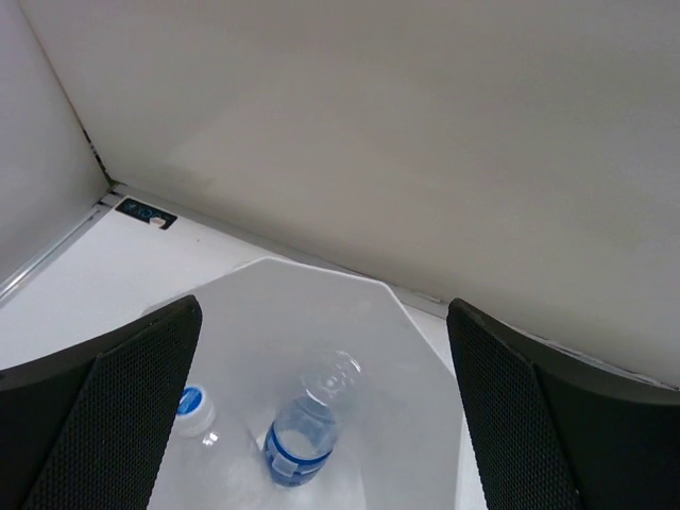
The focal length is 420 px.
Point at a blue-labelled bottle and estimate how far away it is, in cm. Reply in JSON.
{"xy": [305, 429], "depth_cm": 38.2}
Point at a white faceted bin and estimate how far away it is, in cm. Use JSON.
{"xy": [274, 310], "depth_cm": 31.8}
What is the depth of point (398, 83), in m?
0.40
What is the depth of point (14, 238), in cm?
65.2
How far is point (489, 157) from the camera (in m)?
0.42
